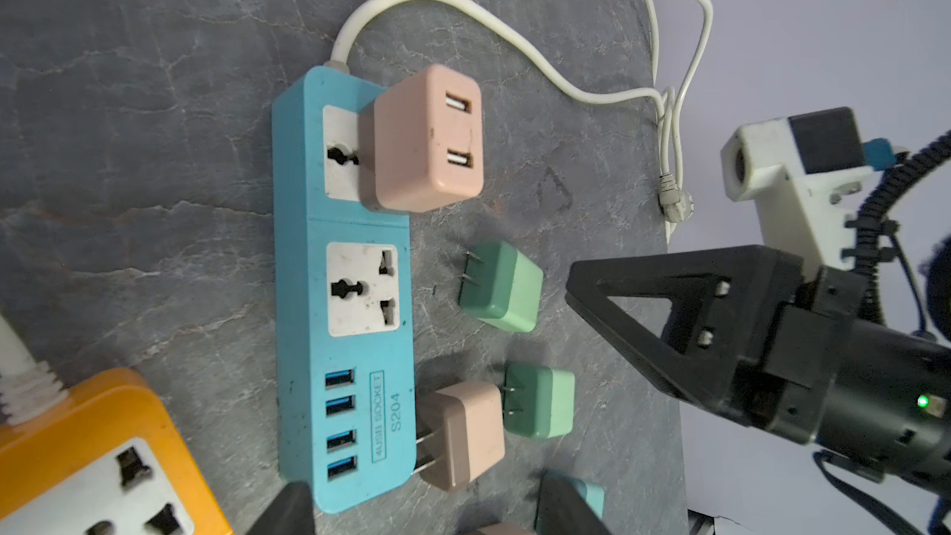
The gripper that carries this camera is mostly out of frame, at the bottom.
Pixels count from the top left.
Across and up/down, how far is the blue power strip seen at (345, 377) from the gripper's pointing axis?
left by 2.8cm; down by 2.0cm

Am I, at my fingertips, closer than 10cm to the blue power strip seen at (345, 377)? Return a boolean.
true

